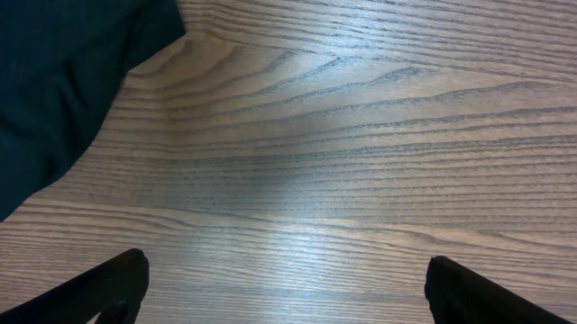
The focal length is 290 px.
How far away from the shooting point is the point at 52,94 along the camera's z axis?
16.8cm

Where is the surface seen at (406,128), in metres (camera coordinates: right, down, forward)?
(0.082, -0.024, 0.207)

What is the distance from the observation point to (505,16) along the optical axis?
183mm

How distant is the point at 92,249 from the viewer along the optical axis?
0.231 metres

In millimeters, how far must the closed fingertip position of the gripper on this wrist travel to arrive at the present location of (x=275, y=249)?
148

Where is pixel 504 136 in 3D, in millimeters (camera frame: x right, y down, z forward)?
(157, -19, 211)

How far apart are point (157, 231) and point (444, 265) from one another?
8.16 inches

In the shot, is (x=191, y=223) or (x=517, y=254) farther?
(x=517, y=254)

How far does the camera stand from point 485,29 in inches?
7.29

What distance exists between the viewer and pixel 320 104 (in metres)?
0.198

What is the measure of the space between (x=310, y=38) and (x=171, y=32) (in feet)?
0.276

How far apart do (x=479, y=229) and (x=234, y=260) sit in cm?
20.3

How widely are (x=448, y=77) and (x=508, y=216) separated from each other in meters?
0.130

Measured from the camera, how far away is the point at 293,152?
209mm

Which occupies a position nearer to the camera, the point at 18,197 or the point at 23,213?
the point at 18,197

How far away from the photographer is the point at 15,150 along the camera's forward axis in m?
0.180

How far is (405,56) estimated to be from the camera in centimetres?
18.9

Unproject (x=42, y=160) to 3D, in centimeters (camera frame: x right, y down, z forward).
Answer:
(-15.8, -0.1, 18.5)

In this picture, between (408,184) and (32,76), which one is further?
(408,184)

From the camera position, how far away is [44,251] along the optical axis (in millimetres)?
230

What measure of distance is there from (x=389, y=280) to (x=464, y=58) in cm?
18.5

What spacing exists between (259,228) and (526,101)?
214 mm

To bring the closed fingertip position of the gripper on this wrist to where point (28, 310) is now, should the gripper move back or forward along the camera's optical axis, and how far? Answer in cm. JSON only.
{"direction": "back", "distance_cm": 3.8}

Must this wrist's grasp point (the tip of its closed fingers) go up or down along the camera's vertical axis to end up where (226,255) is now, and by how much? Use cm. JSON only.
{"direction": "down", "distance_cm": 4.2}

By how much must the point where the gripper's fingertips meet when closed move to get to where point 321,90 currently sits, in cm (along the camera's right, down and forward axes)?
(2.2, -8.2, 10.0)

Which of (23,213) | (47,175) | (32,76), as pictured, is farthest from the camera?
(23,213)

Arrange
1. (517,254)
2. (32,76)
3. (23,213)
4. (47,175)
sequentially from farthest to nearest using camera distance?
1. (517,254)
2. (23,213)
3. (47,175)
4. (32,76)
